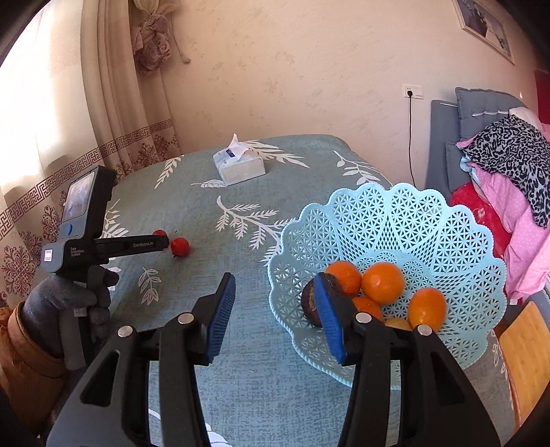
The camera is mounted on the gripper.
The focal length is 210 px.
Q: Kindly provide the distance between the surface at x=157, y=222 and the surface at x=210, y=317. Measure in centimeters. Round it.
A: ~35 centimeters.
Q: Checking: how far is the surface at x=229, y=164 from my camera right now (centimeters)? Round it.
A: ~40 centimeters.
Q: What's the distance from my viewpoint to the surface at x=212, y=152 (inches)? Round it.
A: ~23 inches.
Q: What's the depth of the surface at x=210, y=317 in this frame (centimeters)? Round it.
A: ~8 centimeters.
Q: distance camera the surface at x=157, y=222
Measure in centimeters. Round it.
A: ~36 centimeters.
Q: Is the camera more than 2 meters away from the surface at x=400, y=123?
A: No.
